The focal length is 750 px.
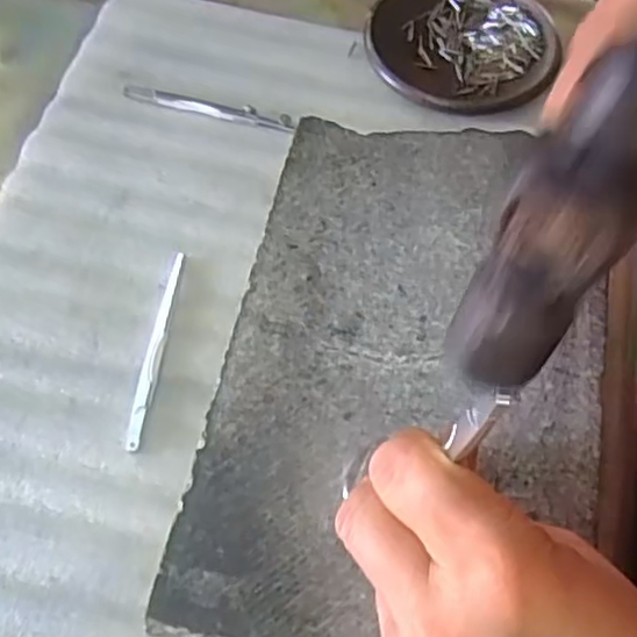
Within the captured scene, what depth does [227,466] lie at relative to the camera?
0.282 metres

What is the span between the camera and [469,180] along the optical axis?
13.47 inches

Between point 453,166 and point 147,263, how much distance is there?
0.162 metres

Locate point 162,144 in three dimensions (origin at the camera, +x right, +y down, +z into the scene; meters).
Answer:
(-0.086, -0.097, 0.426)

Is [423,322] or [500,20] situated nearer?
[423,322]

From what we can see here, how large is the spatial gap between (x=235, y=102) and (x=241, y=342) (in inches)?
7.59

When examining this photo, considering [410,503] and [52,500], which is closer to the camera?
[410,503]

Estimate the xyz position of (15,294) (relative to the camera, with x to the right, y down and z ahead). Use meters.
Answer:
(-0.147, -0.012, 0.381)

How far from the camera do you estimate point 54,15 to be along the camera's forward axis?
48.0 cm

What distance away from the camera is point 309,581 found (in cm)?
26.3

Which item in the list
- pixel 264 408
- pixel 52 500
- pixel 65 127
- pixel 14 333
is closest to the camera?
pixel 264 408

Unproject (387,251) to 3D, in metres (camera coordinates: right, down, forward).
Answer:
(0.030, -0.029, 0.325)

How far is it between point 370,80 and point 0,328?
242 mm

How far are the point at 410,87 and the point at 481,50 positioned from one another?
2.45 inches

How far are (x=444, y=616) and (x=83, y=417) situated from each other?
0.736 ft

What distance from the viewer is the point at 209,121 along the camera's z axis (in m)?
0.432

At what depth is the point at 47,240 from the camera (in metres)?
0.396

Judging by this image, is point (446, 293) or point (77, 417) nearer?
point (446, 293)

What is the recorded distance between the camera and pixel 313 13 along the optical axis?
476 mm

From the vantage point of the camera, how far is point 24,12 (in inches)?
18.89

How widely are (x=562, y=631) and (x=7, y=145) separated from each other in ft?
1.253

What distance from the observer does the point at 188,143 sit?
0.426 meters

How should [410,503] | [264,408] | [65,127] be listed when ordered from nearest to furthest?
[410,503]
[264,408]
[65,127]
